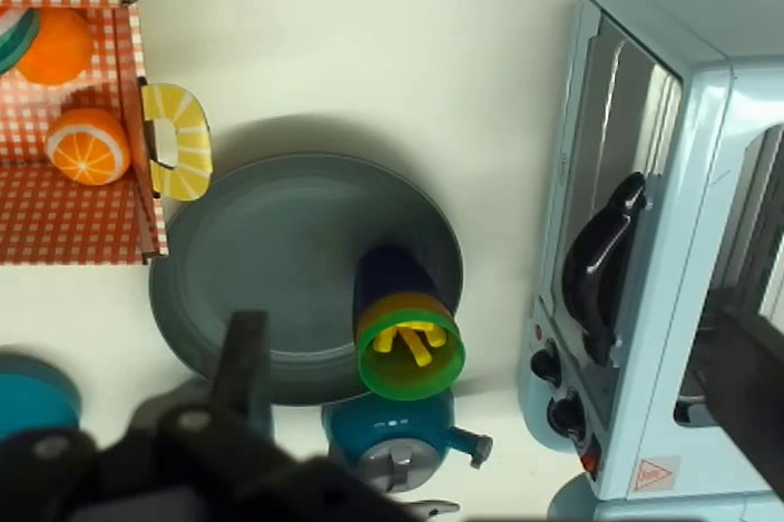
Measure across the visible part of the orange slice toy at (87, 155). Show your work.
True span: about 5.3 cm
Edges: (87, 108), (87, 186)
Apparent span = 186 - 108 = 78 px
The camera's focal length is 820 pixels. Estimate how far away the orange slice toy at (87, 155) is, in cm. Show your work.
Depth = focal length * true span / apparent span = 820 * 5.3 / 78 = 55.7 cm
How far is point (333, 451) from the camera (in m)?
0.717
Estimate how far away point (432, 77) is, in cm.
59.9
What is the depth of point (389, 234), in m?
0.650
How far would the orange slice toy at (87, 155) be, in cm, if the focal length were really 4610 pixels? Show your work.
Depth = focal length * true span / apparent span = 4610 * 5.3 / 78 = 313.2 cm
